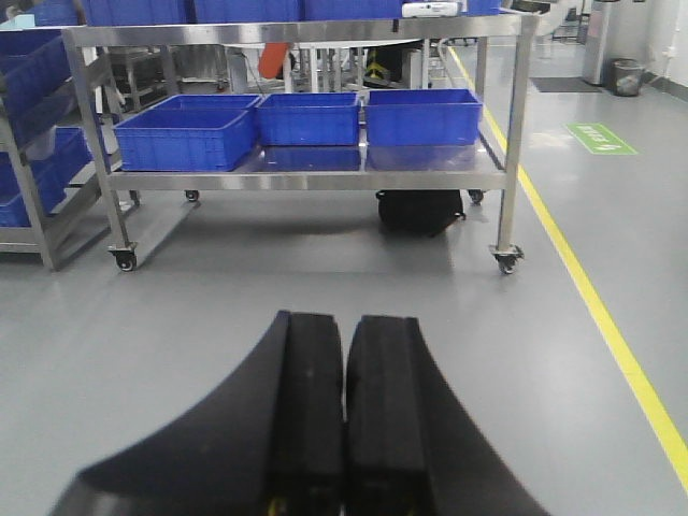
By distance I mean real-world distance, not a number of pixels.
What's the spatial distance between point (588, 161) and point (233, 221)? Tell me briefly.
Just about 2.00 m.
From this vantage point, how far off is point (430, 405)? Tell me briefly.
It's about 0.09 m away.
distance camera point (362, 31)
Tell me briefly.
The camera is 1.61 m from point (362, 31).
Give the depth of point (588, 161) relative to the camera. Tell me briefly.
About 3.01 m from the camera.
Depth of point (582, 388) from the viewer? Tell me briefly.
I'd estimate 1.40 m.
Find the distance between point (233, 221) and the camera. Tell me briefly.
It's 2.42 m away.
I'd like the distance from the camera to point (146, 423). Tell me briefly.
The depth is 1.33 m.
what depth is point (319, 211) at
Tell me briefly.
Around 2.49 m.
